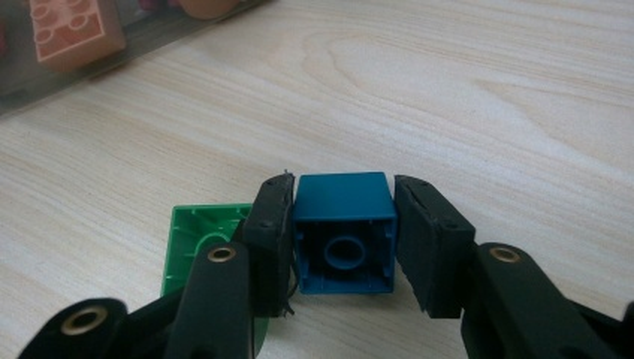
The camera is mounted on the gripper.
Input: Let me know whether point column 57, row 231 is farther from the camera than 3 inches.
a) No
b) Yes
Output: b
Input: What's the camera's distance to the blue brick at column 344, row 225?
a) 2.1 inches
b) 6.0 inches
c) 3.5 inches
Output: c
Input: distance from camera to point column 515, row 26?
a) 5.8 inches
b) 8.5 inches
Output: a
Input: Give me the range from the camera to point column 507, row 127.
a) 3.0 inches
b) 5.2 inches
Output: b
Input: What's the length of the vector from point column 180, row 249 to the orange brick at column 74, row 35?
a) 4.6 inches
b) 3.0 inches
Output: a
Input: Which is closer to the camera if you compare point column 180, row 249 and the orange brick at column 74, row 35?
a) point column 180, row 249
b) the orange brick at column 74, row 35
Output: a
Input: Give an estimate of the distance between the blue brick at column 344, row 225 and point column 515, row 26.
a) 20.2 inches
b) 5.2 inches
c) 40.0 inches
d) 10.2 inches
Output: b
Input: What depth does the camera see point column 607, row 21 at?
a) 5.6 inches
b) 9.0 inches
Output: a
